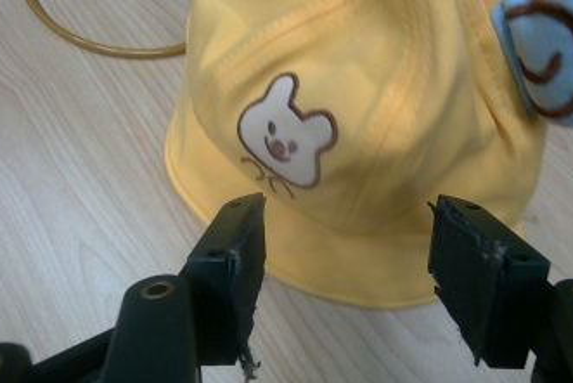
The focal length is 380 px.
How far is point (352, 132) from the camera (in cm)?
13.2
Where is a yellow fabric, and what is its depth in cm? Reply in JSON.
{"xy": [409, 125], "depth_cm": 12.7}
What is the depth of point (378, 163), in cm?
13.4
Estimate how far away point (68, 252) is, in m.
0.19
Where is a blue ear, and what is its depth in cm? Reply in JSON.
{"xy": [566, 38], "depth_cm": 11.9}
